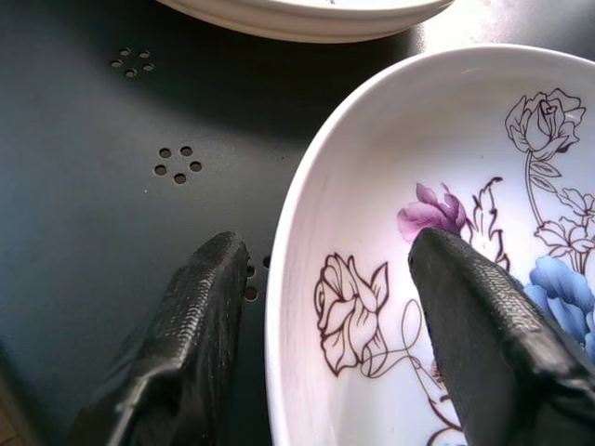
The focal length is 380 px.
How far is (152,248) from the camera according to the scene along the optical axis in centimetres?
11.5

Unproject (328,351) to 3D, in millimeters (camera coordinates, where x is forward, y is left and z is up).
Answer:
(99, -9, -35)

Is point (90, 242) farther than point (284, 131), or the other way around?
point (284, 131)

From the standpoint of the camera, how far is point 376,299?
0.118 metres

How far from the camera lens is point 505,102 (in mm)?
147

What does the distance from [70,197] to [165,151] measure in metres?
0.034

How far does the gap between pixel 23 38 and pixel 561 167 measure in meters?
0.214

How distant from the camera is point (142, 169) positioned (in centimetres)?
12.7

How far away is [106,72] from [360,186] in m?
0.106

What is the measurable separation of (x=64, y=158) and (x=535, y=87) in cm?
17.4

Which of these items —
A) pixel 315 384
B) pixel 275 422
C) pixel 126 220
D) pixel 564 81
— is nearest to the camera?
pixel 275 422

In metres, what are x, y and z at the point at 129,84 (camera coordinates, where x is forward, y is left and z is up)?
(0.143, 0.064, 0.051)

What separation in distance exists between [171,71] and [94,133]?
0.040 metres

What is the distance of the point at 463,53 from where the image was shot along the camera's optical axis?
0.422ft

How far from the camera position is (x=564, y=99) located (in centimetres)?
14.8

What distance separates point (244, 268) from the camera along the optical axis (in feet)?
0.334

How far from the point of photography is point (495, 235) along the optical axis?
14.3 centimetres

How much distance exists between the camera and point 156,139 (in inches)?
5.28

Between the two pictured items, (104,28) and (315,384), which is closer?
(315,384)

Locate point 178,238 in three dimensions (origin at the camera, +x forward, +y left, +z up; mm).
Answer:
(118, 37, -6)

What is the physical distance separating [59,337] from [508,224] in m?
0.154

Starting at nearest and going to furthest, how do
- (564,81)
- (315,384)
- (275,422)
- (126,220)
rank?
(275,422) < (315,384) < (126,220) < (564,81)
